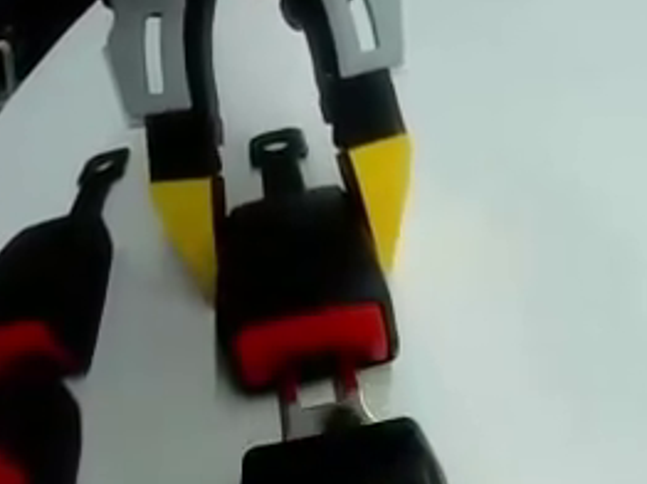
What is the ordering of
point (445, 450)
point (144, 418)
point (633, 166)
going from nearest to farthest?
point (445, 450), point (144, 418), point (633, 166)

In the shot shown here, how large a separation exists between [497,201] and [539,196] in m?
0.020

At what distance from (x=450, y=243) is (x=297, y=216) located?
0.199 feet

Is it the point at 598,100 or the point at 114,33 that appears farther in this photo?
the point at 598,100

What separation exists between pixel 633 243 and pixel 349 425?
5.45 inches

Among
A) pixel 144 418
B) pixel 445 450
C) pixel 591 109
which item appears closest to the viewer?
pixel 445 450

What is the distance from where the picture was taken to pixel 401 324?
17.0cm

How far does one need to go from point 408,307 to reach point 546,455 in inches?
2.71

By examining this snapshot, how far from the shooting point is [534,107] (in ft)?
0.893

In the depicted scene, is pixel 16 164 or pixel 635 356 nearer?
pixel 635 356

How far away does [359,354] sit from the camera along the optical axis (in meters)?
0.148

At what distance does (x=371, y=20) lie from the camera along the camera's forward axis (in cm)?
16.2

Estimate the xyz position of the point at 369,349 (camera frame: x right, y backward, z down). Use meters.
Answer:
(0.013, -0.148, 0.031)

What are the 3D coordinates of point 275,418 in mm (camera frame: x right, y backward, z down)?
(-15, -149, 52)

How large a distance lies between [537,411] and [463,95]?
0.664 ft

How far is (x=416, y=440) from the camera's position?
0.120m

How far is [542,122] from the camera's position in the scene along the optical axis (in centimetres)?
25.9

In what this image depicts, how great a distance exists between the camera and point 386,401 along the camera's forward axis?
149mm

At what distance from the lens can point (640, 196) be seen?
207mm

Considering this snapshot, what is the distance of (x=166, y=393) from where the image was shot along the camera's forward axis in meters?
0.160

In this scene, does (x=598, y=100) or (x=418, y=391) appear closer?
(x=418, y=391)

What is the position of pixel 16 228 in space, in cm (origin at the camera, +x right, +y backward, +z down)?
(-16.8, -25.2, -1.2)

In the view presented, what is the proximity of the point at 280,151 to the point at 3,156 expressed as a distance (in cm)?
23.0
